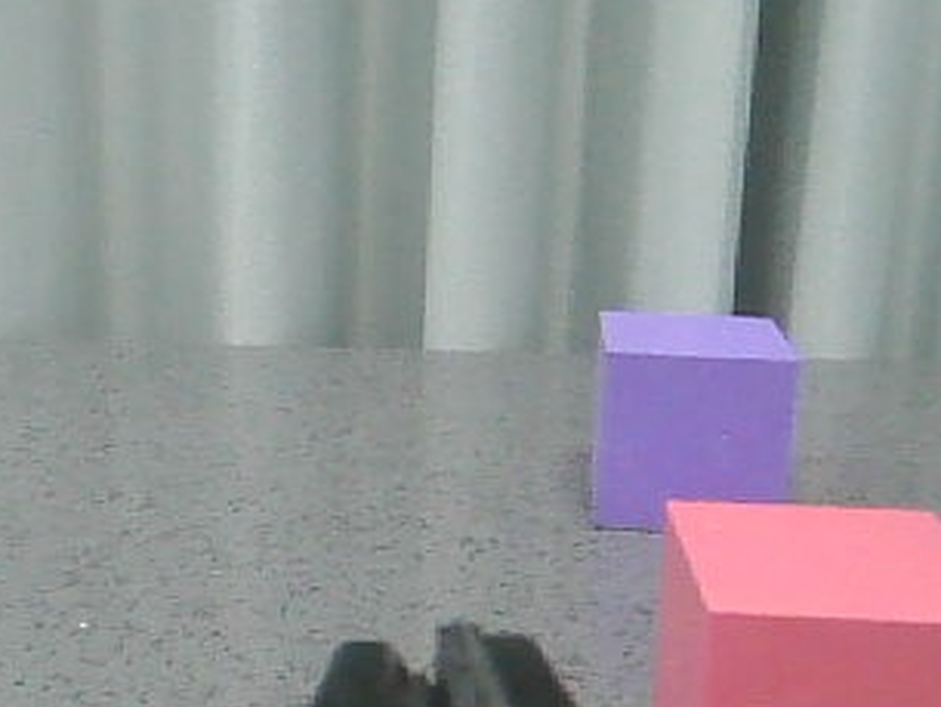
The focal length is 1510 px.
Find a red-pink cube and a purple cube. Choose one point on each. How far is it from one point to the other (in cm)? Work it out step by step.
Red-pink cube: pixel (840, 649), depth ≈ 28.4 cm
Purple cube: pixel (695, 387), depth ≈ 47.8 cm
Difference in the image plane ≈ 5.0 cm
Depth difference = 47.8 - 28.4 = 19.4 cm
Straight-line distance = √(difference in the image plane² + depth difference²) = √(5.0² + 19.4²) = 20.0 cm
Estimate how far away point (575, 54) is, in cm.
70.3
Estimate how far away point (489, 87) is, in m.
0.689
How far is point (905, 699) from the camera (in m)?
0.286
